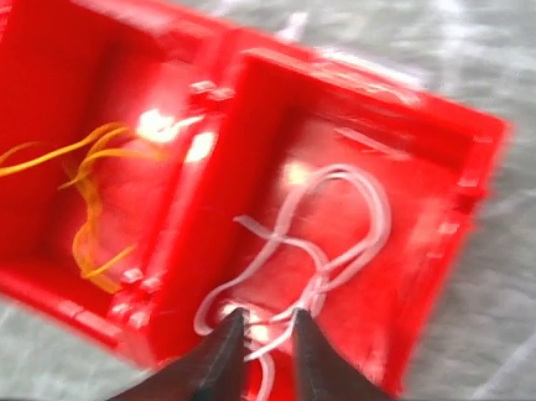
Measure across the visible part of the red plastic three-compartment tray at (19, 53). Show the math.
True size ~ 17.0 cm
Edges: (95, 340), (205, 16)
Size in the image = sqrt((205 - 95)**2 + (340 - 16)**2) = 342 px
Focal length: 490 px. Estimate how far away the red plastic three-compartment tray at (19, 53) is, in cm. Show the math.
Distance from the camera = focal length * true size / size in the image = 490 * 17.0 / 342 = 24.4 cm
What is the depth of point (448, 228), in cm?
19.2
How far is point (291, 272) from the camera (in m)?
0.282
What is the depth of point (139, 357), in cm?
24.4
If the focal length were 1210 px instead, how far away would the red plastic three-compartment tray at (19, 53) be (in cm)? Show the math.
Distance from the camera = focal length * true size / size in the image = 1210 * 17.0 / 342 = 60.1 cm
